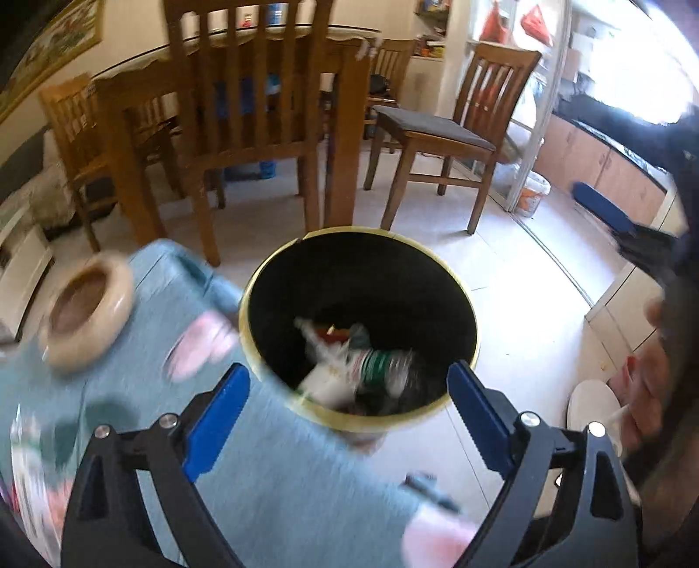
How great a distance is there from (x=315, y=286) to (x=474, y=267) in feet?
2.846

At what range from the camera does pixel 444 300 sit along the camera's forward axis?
32.5 centimetres

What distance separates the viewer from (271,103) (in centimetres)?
59.1

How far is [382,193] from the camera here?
135.9 cm

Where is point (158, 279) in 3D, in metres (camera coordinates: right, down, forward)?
(-0.196, -0.011, 0.224)

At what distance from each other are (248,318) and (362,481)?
0.574 feet

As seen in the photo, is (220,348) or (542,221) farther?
(542,221)

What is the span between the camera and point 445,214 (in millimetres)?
1285

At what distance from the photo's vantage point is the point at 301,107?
24.34 inches

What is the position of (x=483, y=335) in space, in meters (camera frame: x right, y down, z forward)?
(0.444, 0.150, 0.809)

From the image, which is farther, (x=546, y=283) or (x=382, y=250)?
(x=546, y=283)

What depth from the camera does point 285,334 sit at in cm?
36.4

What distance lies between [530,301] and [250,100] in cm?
122.7

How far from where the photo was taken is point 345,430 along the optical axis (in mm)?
183

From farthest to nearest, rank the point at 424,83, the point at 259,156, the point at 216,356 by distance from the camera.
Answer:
the point at 424,83 → the point at 259,156 → the point at 216,356

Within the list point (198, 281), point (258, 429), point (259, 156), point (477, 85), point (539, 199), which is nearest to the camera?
point (258, 429)

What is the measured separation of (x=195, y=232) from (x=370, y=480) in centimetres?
117.9

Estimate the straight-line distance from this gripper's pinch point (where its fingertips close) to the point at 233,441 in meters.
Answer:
0.098

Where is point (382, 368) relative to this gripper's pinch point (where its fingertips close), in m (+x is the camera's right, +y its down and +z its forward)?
(0.044, 0.071, 0.222)

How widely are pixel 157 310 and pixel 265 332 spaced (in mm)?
131

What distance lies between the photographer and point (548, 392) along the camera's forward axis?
670 millimetres

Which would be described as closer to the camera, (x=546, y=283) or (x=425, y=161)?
(x=546, y=283)

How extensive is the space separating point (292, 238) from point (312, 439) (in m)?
0.950

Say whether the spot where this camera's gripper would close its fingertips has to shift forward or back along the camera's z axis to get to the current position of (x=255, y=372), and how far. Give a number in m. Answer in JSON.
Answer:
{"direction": "forward", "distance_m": 0.049}

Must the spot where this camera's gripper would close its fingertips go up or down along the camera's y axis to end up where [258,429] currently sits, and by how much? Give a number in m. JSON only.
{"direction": "down", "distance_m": 0.055}

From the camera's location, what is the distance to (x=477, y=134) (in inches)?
39.87

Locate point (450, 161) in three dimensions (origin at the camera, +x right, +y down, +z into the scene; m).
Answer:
(0.551, -0.712, 1.284)
